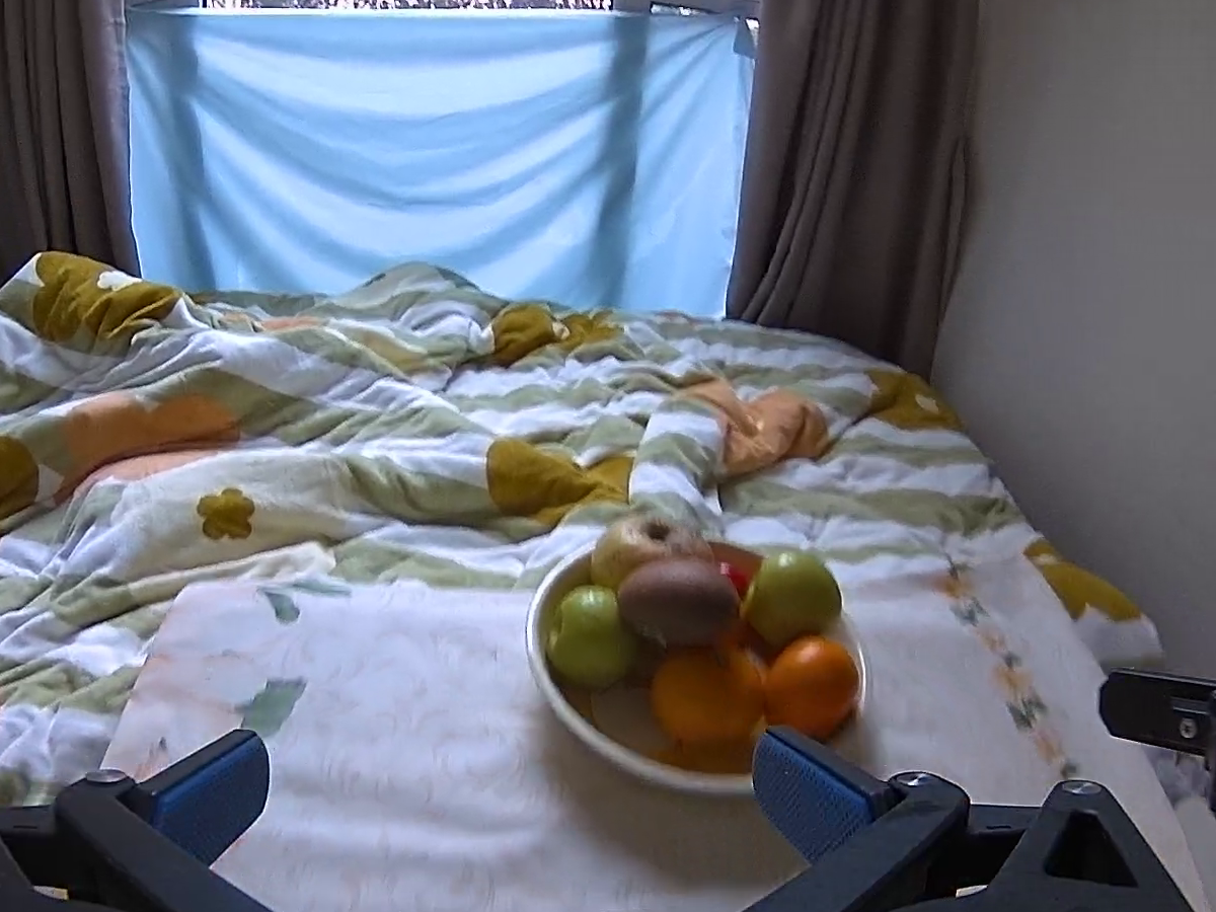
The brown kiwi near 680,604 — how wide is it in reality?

approximately 6.0 centimeters

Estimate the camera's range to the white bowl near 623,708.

approximately 40.4 centimeters

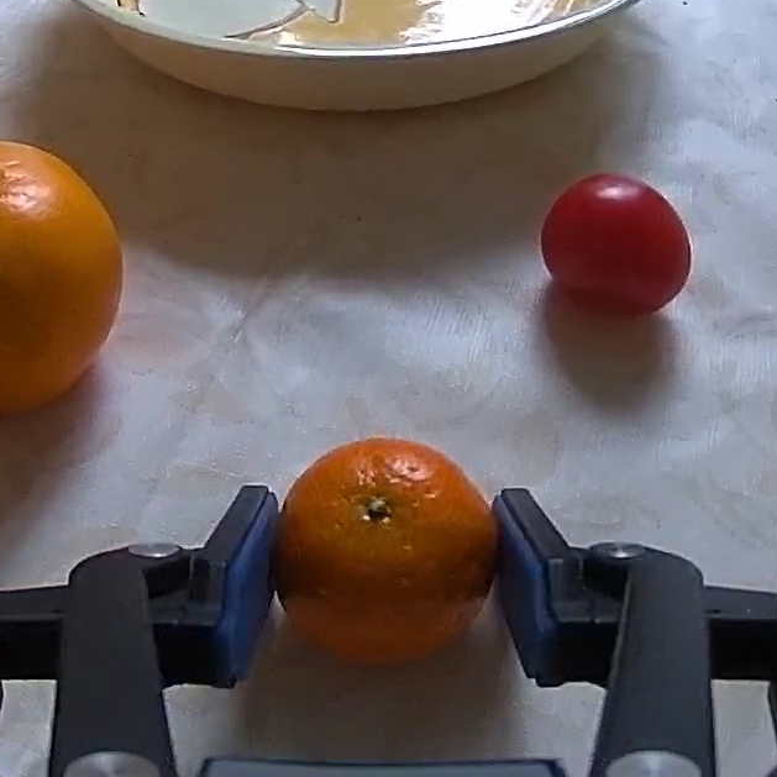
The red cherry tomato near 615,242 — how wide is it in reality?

approximately 3.3 centimeters

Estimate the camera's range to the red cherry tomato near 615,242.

approximately 18.8 centimeters

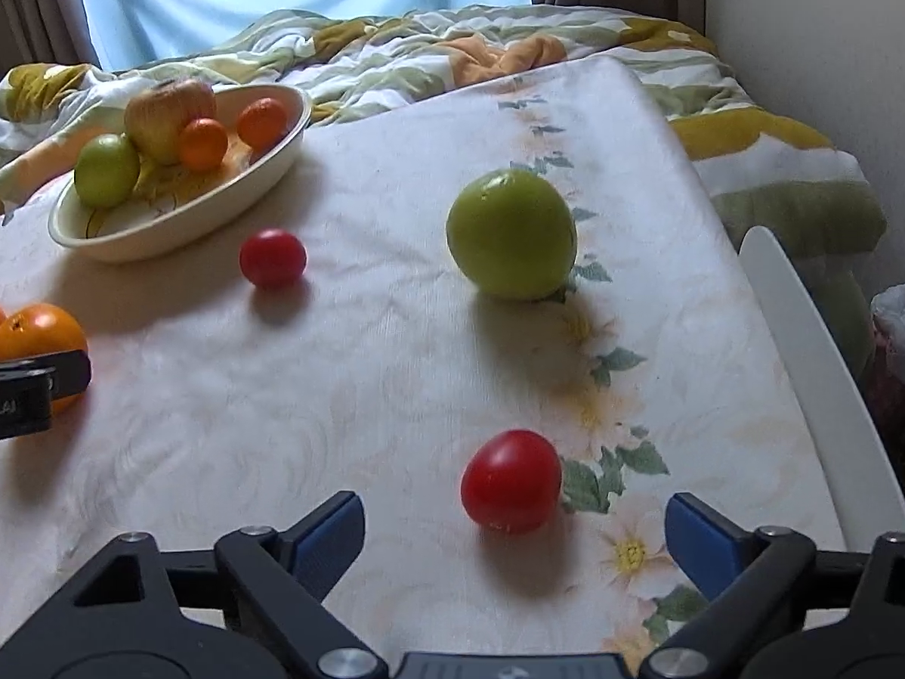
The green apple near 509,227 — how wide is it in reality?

approximately 5.0 centimeters

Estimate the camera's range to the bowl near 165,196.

approximately 31.4 centimeters

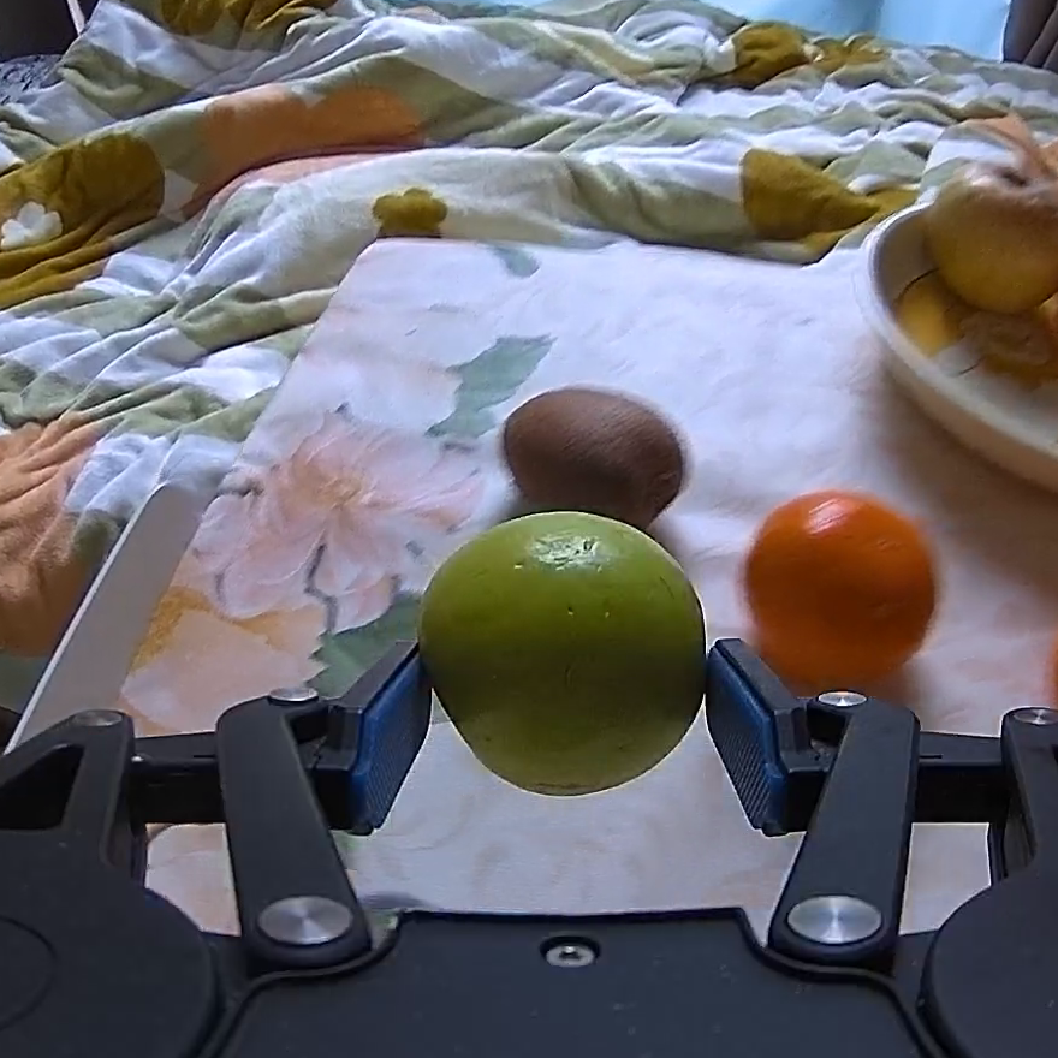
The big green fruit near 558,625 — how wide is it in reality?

approximately 4.3 centimeters

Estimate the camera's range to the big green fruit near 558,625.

approximately 13.0 centimeters

